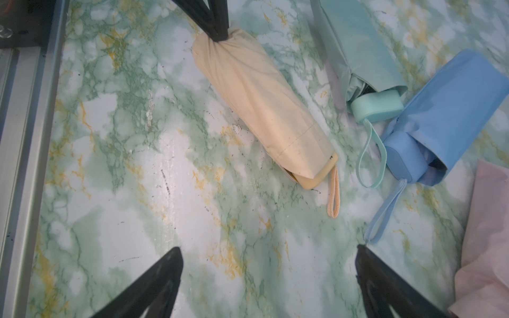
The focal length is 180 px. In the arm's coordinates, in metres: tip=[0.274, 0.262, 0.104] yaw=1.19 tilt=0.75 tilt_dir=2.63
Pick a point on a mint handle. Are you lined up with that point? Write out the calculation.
Mint handle: pixel (376, 105)
Going straight down, the gripper lands at: (253, 234)
Gap right in the image ~ 0.127 m
Gap up in the image ~ 0.126 m
Image right, in the arm's axes = (cos(yaw), sin(yaw)) = (cos(1.19), sin(1.19)) = (0.372, 0.928)
Image up, in the arm's axes = (-sin(yaw), cos(yaw)) = (-0.928, 0.372)
Move = gap right * image right + gap up * image up = 0.127 * (0.372, 0.928) + 0.126 * (-0.928, 0.372) = (-0.070, 0.165) m
New position = tip + move = (0.274, 0.262) + (-0.070, 0.165) = (0.204, 0.427) m
Distance to move = sqrt((-0.070)**2 + 0.165**2) = 0.179 m
Lined up (within 0.02 m)? 0.179 >= 0.02, so no
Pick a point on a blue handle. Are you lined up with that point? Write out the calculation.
Blue handle: pixel (404, 156)
Going straight down, the gripper lands at: (253, 234)
Gap right in the image ~ 0.153 m
Gap up in the image ~ 0.075 m
Image right, in the arm's axes = (cos(yaw), sin(yaw)) = (cos(1.19), sin(1.19)) = (0.372, 0.928)
Image up, in the arm's axes = (-sin(yaw), cos(yaw)) = (-0.928, 0.372)
Move = gap right * image right + gap up * image up = 0.153 * (0.372, 0.928) + 0.075 * (-0.928, 0.372) = (-0.013, 0.170) m
New position = tip + move = (0.274, 0.262) + (-0.013, 0.170) = (0.261, 0.432) m
Distance to move = sqrt((-0.013)**2 + 0.170**2) = 0.170 m
Lined up (within 0.02 m)? 0.170 >= 0.02, so no
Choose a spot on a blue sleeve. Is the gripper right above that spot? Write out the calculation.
Blue sleeve: pixel (451, 104)
Going straight down, the gripper lands at: (253, 234)
Gap right in the image ~ 0.208 m
Gap up in the image ~ 0.129 m
Image right, in the arm's axes = (cos(yaw), sin(yaw)) = (cos(1.19), sin(1.19)) = (0.372, 0.928)
Image up, in the arm's axes = (-sin(yaw), cos(yaw)) = (-0.928, 0.372)
Move = gap right * image right + gap up * image up = 0.208 * (0.372, 0.928) + 0.129 * (-0.928, 0.372) = (-0.042, 0.241) m
New position = tip + move = (0.274, 0.262) + (-0.042, 0.241) = (0.232, 0.503) m
Distance to move = sqrt((-0.042)**2 + 0.241**2) = 0.245 m
Lined up (within 0.02 m)? 0.245 >= 0.02, so no
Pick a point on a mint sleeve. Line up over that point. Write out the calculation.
Mint sleeve: pixel (358, 47)
Going straight down, the gripper lands at: (253, 234)
Gap right in the image ~ 0.106 m
Gap up in the image ~ 0.185 m
Image right, in the arm's axes = (cos(yaw), sin(yaw)) = (cos(1.19), sin(1.19)) = (0.372, 0.928)
Image up, in the arm's axes = (-sin(yaw), cos(yaw)) = (-0.928, 0.372)
Move = gap right * image right + gap up * image up = 0.106 * (0.372, 0.928) + 0.185 * (-0.928, 0.372) = (-0.132, 0.167) m
New position = tip + move = (0.274, 0.262) + (-0.132, 0.167) = (0.142, 0.429) m
Distance to move = sqrt((-0.132)**2 + 0.167**2) = 0.213 m
Lined up before moving (within 0.02 m)? 0.213 >= 0.02, so no
